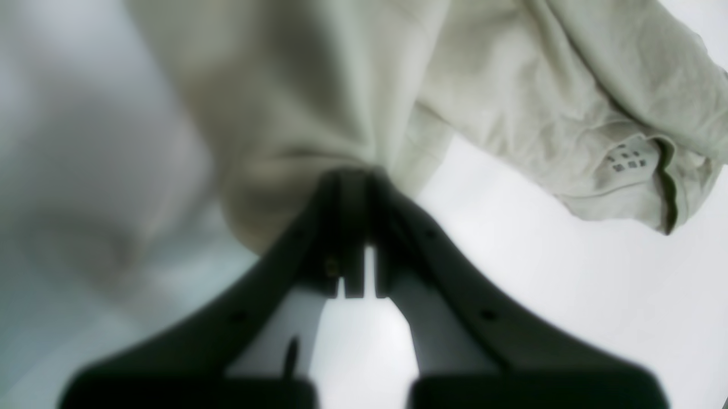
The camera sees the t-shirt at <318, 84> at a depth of 5.1 inches.
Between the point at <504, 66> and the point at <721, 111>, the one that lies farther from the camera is the point at <721, 111>.
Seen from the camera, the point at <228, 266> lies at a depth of 5.8 inches.
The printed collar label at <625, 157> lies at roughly 7.9 inches from the camera.
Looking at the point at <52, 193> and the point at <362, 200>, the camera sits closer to the point at <362, 200>.
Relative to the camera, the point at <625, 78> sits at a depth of 7.7 inches.
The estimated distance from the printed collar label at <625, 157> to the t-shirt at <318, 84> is 8.0 inches.
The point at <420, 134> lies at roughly 6.5 inches from the camera.
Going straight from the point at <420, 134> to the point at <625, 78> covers 5.7 inches.
